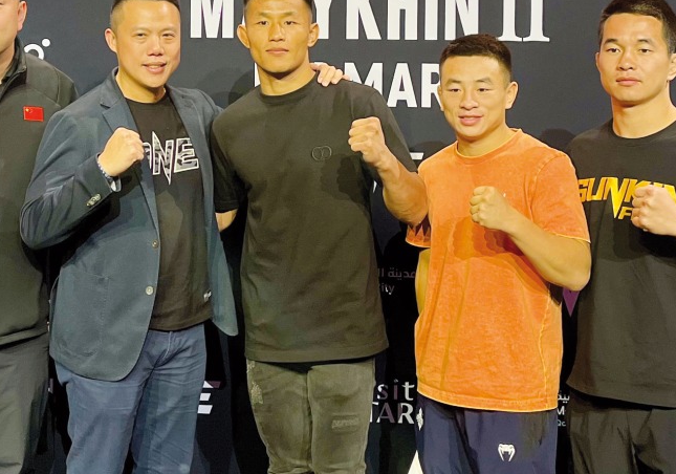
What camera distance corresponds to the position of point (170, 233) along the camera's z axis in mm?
2503

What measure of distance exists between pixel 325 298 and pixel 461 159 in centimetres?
53

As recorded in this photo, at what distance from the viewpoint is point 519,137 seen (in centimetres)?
256

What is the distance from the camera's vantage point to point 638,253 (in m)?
2.61

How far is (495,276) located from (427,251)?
24cm

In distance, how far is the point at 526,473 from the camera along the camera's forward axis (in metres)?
2.49

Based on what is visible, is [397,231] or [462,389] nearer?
[462,389]

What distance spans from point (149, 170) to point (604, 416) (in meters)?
1.42

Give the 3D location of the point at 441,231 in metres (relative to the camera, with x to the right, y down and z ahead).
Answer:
(0.28, -0.02, 2.57)

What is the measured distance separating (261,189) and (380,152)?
41 cm

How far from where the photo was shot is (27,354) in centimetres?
248

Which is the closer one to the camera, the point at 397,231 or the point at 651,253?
the point at 651,253

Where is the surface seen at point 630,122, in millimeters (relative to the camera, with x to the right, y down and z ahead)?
(793, -315, 2643)

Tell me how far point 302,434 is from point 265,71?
103cm

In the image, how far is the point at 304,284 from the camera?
2557 millimetres

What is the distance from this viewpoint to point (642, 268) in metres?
2.60

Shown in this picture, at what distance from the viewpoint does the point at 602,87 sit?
3235 millimetres

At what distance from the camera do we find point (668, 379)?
2558 millimetres

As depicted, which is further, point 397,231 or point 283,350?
point 397,231

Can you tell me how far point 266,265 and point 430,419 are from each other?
627mm

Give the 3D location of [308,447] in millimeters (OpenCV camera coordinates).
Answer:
(-86, 598, 2638)
